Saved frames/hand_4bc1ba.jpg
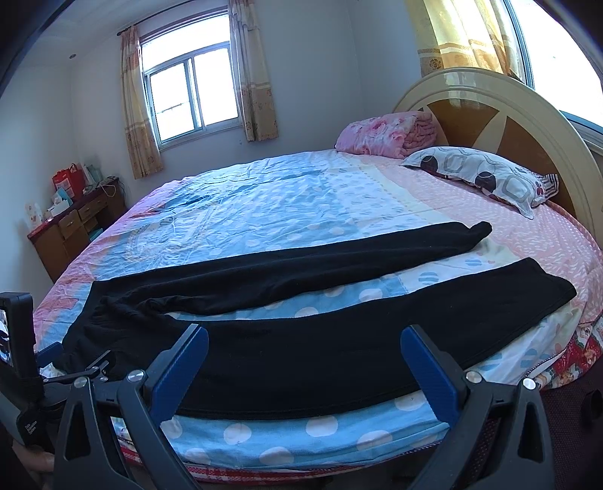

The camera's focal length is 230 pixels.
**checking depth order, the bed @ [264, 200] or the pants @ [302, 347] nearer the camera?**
The pants

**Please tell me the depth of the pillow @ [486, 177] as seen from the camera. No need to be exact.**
21 inches

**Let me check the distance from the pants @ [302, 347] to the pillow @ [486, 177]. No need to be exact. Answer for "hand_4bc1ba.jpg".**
29 inches

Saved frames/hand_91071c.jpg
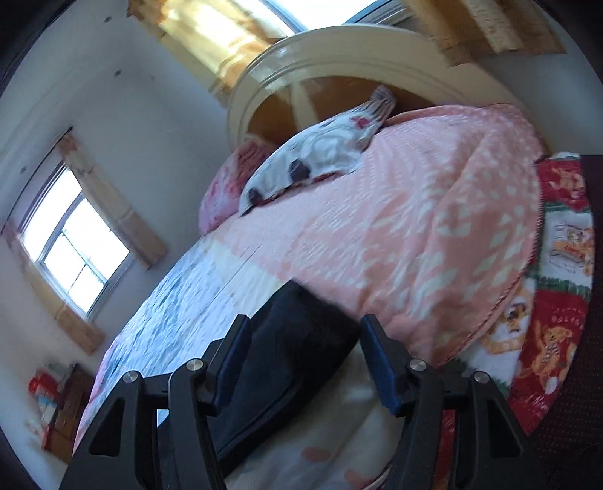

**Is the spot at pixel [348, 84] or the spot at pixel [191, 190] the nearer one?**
The spot at pixel [348, 84]

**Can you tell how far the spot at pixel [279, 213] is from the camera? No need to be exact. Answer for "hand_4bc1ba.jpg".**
23 inches

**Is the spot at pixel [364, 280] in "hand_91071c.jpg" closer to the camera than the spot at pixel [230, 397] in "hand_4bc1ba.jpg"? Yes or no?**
Yes

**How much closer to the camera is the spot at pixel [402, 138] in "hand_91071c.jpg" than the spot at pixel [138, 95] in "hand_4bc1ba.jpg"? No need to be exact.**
43 inches

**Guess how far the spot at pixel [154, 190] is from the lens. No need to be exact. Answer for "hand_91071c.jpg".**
75 inches

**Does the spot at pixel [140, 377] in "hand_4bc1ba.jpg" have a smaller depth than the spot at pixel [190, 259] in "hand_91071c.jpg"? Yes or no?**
Yes

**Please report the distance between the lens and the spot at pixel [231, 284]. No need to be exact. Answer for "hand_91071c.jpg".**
16 inches

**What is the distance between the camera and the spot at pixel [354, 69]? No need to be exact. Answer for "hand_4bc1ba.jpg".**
70 inches

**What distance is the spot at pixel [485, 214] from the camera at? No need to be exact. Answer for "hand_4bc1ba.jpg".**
17 inches

